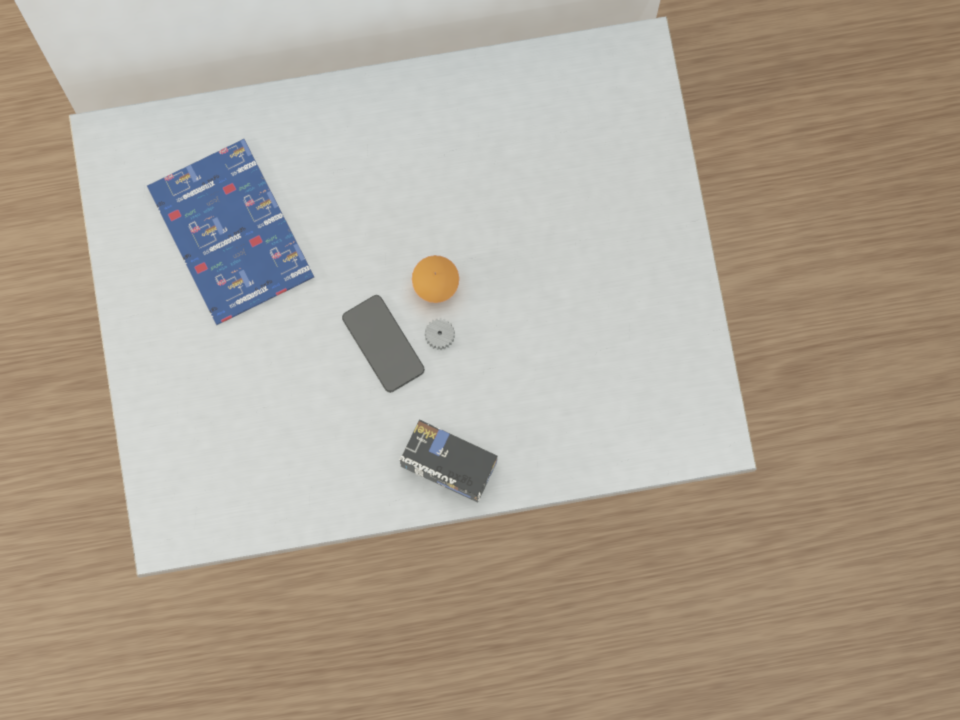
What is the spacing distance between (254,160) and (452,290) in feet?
1.241

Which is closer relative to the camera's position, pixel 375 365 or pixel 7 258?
pixel 375 365

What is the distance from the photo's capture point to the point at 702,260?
3.705 metres

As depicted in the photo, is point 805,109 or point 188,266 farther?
point 805,109

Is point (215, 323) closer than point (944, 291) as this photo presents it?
Yes

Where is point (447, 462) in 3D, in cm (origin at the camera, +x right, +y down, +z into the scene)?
(-4.9, 15.3, 356.9)

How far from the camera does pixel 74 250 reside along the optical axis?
183.35 inches

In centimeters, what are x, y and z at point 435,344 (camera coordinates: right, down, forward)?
(-6.8, -2.4, 365.6)

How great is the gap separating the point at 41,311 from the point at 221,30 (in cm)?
114.0

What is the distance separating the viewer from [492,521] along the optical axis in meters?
4.563

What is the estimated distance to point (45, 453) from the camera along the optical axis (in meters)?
4.581

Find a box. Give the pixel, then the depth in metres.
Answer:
[448,460], 3.570 metres

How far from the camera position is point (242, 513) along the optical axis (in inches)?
142.70

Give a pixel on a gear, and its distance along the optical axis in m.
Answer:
(439, 339), 3.658 m

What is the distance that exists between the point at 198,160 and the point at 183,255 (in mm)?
153

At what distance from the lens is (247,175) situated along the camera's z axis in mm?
3714

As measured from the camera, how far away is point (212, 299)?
3.676 m

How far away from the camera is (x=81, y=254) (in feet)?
15.275

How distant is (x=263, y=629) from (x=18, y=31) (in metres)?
1.286
